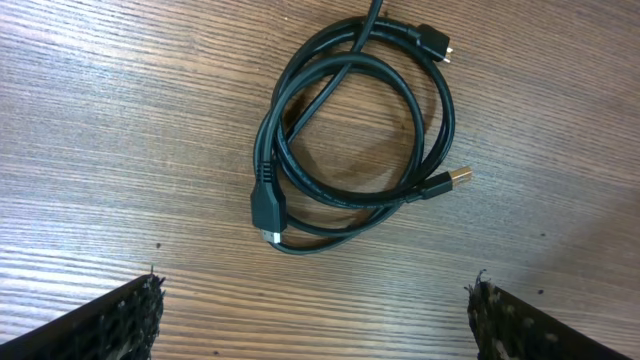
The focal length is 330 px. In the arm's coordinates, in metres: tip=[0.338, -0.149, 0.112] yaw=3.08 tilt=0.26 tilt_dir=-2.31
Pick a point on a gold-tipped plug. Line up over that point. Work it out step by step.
Gold-tipped plug: pixel (461, 175)
Going straight down, the gripper lands at: (288, 185)
Gap right in the image ≈ 0.098 m
Gap up in the image ≈ 0.013 m
Image right, in the arm's axes = (cos(yaw), sin(yaw)) = (cos(3.08), sin(3.08)) = (-0.998, 0.062)
Image up, in the arm's axes = (-sin(yaw), cos(yaw)) = (-0.062, -0.998)
Move = gap right · image right + gap up · image up = 0.098 · (-0.998, 0.062) + 0.013 · (-0.062, -0.998) = (-0.099, -0.007) m
New position = tip + move = (0.338, -0.149) + (-0.099, -0.007) = (0.239, -0.156) m
Length of the move = √((-0.099)² + (-0.007)²) = 0.099 m
Lined up before the move (within 0.02 m)? 0.099 ≥ 0.02, so no
